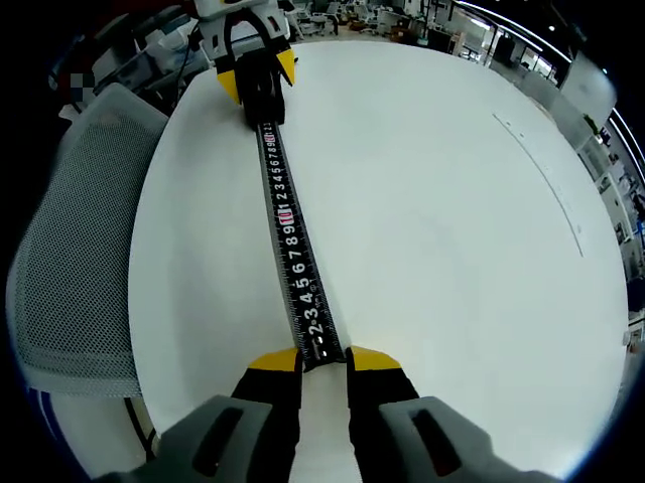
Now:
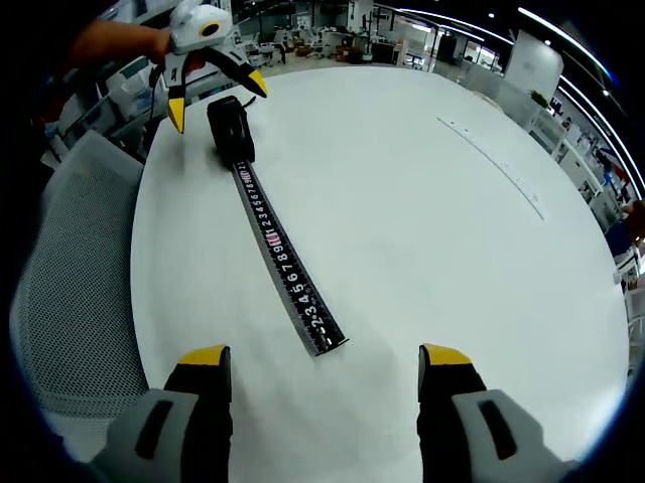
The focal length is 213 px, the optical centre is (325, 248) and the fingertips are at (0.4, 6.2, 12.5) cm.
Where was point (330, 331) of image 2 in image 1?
[328, 343]
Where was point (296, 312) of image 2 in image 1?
[294, 312]
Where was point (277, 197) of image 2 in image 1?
[301, 162]
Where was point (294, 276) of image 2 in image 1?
[301, 267]
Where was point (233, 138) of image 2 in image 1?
[261, 95]
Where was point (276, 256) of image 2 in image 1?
[285, 238]
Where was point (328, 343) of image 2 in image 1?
[322, 355]
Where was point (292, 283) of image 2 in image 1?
[297, 275]
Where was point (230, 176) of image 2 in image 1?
[254, 137]
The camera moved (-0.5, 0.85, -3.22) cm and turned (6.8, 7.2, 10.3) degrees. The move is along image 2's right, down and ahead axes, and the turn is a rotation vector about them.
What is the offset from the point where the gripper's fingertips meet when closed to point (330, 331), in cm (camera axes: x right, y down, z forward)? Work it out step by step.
In image 1: (328, 343)
Lens distortion: small
Corrected for the turn = (328, 343) rotated by (-6.8, -7.2, -10.3) degrees = (321, 375)
Shift in y = 375 − 331 = 44 px
Pixels from centre = 375 − 248 = 127 px
Depth = (focal length × move down − pixels from centre × move ahead) ÷ shift = (213 × 0.85 − 127 × (-3.22)) ÷ 44 = (181.05 − (-408.94)) ÷ 44 = 589.99 ÷ 44 = 13.4 cm
Right of the camera ≈ 0.3 cm
Down from the camera ≈ 5.5 cm
Offset = (right, down, depth) − fingertips = (0.3, 5.5, 13.4) − (0.4, 6.2, 12.5) = (-0.1, -0.7, 0.9) cm
If I closed now, would that point be between the fingertips? maybe
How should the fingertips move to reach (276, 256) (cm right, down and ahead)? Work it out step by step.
In image 1: (285, 238)
Lens distortion: small
Corrected for the turn = (285, 238) rotated by (-6.8, -7.2, -10.3) degrees = (257, 273)
Shift in x = 257 − 276 = -19 px
Pixels from centre = 257 − 325 = -68 px
Depth = (focal length × move right − pixels from centre × move ahead) ÷ shift = (213 × (-0.5) − (-68) × (-3.22)) ÷ (-19) = (-106.5 − 218.96) ÷ (-19) = -325.46 ÷ (-19) = 17.1 cm
Right of the camera = (x − centre x) × depth ÷ focal length = (276 − 325) × 17.1 ÷ 213 = -3.9 cm
Down from the camera = (y − centre y) × depth ÷ focal length = (256 − 248) × 17.1 ÷ 213 = 0.6 cm
Offset = (right, down, depth) − fingertips = (-3.9, 0.6, 17.1) − (0.4, 6.2, 12.5) = (-4.3, -5.6, 4.6) cm
If I closed now, would that point be between the fingertips? no
